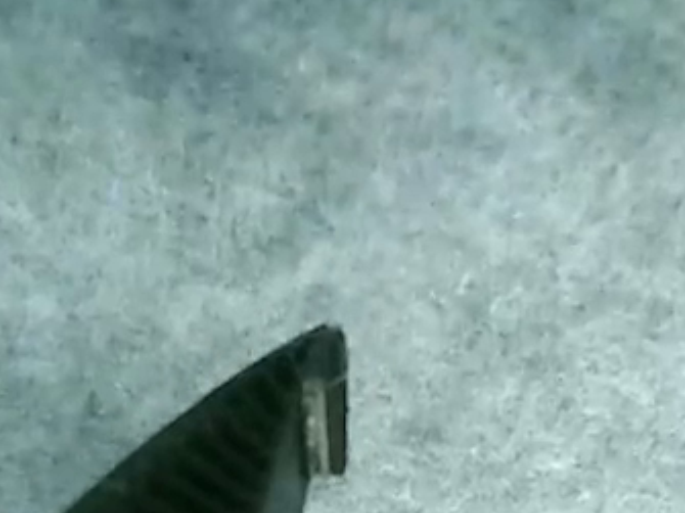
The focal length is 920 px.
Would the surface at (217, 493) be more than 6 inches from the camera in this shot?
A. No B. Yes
A
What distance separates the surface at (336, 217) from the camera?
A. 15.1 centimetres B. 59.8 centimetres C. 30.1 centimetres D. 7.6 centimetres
A
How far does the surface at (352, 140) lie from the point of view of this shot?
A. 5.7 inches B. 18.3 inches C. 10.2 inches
A
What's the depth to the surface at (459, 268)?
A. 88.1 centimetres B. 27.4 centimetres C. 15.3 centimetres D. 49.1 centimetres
C
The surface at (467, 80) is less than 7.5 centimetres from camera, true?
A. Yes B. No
B
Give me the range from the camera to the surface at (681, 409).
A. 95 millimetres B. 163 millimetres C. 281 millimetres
B
